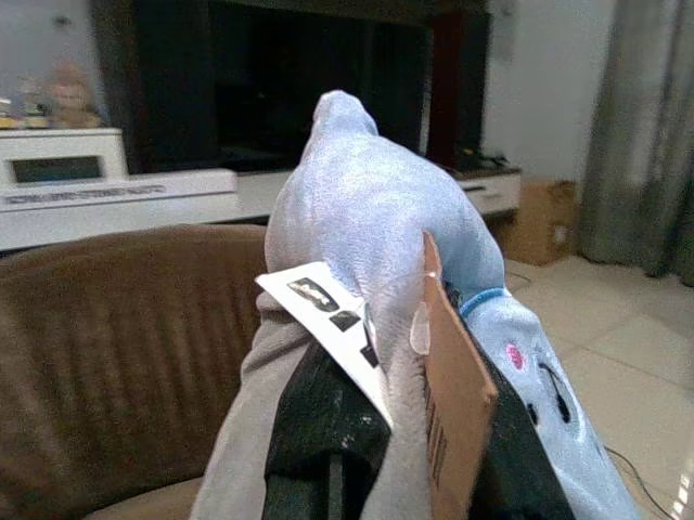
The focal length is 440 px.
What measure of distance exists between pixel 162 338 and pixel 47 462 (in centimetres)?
21.3

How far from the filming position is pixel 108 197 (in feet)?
3.586

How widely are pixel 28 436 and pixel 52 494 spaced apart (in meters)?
0.095

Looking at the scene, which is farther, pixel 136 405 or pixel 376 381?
pixel 136 405

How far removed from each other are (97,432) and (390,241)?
2.322 ft

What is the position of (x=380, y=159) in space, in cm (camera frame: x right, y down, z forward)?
(0.8, -2.9, 12.5)

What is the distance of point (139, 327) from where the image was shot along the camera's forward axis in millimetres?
673

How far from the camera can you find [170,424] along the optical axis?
0.677 meters

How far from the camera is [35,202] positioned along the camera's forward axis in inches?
41.14

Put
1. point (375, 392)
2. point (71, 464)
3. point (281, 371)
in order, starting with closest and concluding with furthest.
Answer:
point (375, 392), point (281, 371), point (71, 464)

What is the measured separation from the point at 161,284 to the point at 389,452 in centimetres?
70.5

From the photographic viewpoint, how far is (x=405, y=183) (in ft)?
0.380

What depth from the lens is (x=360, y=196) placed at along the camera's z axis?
108mm

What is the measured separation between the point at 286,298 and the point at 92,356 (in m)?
0.678

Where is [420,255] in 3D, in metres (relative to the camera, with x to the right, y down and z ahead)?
(0.015, -0.001, 0.095)

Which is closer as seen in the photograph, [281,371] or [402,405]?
[402,405]

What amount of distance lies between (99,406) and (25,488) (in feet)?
0.399

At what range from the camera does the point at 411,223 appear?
101 mm

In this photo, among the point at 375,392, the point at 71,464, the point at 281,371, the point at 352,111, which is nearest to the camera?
the point at 375,392

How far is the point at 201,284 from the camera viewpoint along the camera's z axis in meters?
0.712

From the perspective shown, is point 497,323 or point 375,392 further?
point 497,323

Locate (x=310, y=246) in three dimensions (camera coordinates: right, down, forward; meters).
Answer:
(-0.010, -0.003, 0.105)

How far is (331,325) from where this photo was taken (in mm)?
78
